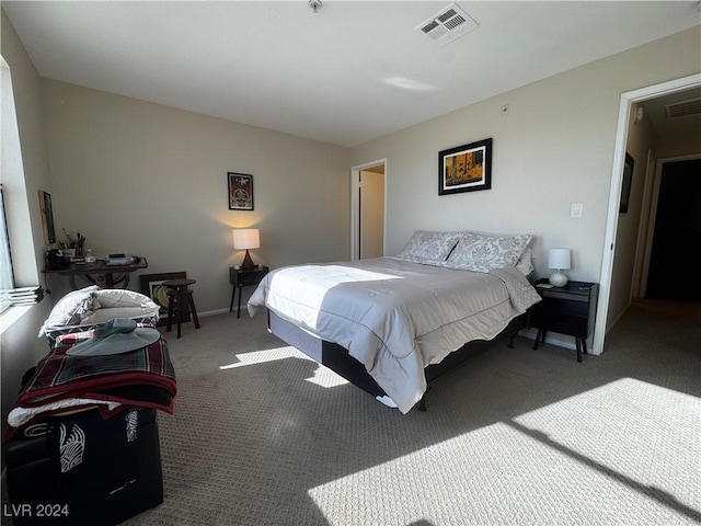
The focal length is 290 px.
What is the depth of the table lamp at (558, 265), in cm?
263.1
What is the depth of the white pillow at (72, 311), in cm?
161.1
